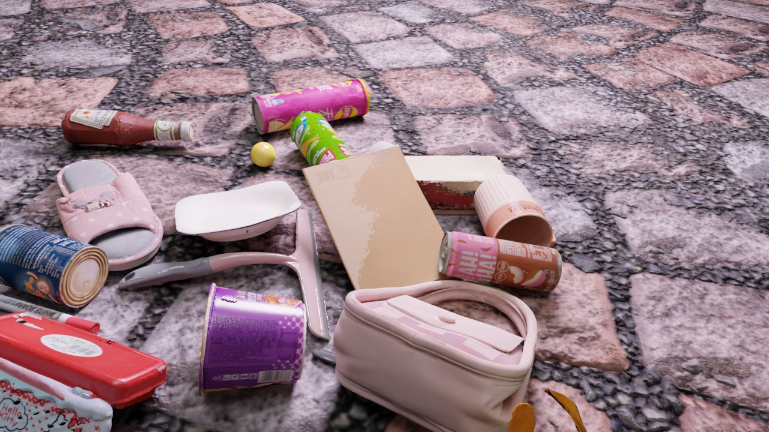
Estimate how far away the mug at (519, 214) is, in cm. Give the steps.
Opposite edges: (500, 174), (547, 246)
True size ≈ 12.2 cm
Size in the image = sqrt((547 - 500)^2 + (246 - 174)^2) = 86 px
Focal length ≈ 550 px
Distance = focal length * true size / size in the image = 550 * 12.2 / 86 = 78.0 cm
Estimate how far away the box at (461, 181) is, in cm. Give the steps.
Opposite edges: (411, 171), (506, 172)
True size ≈ 14.5 cm
Size in the image = sqrt((506 - 411)^2 + (172 - 171)^2) = 95 px
Distance = focal length * true size / size in the image = 550 * 14.5 / 95 = 83.9 cm
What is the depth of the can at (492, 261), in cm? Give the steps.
Opposite edges: (439, 252), (561, 273)
True size ≈ 15.7 cm
Size in the image = sqrt((561 - 439)^2 + (273 - 252)^2) = 124 px
Distance = focal length * true size / size in the image = 550 * 15.7 / 124 = 69.6 cm
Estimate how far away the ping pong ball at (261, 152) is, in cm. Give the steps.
Opposite edges: (250, 154), (276, 154)
True size ≈ 4.3 cm
Size in the image = 276 - 250 = 26 px
Distance = focal length * true size / size in the image = 550 * 4.3 / 26 = 91.0 cm
